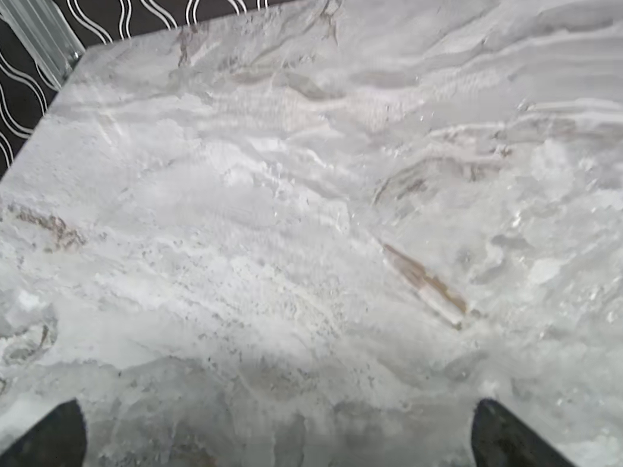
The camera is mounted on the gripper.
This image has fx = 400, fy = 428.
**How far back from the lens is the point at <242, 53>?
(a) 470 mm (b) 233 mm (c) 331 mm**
c

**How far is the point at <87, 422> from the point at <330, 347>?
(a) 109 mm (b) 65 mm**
a

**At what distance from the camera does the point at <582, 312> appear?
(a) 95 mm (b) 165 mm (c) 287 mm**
b

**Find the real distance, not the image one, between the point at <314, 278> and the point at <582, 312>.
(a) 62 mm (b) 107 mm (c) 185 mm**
b

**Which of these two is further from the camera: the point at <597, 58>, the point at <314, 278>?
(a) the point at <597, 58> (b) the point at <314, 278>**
a

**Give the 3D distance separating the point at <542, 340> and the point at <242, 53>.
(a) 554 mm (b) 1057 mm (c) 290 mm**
c

